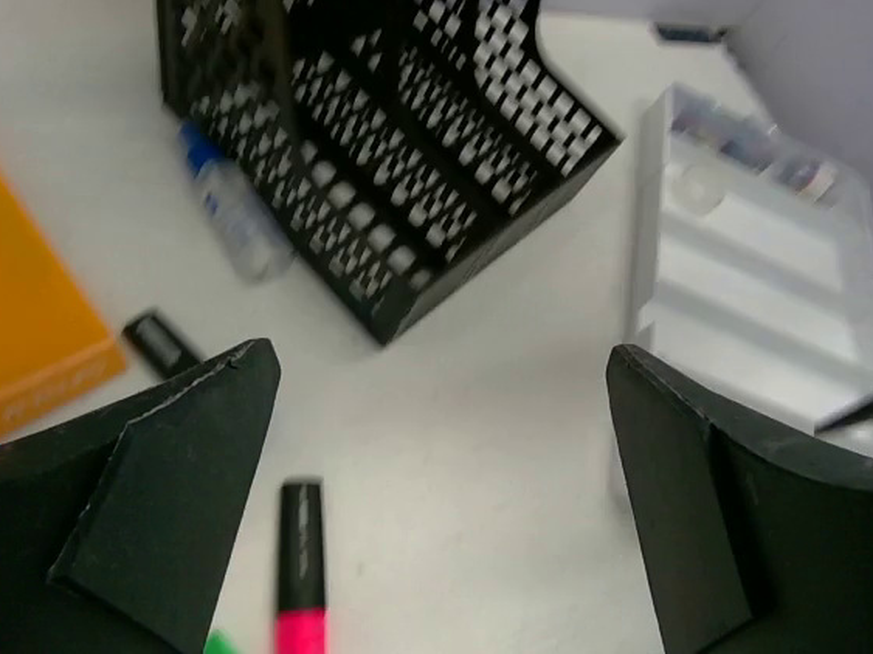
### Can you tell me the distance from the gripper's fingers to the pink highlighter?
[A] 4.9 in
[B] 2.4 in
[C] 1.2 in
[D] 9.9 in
[D] 9.9 in

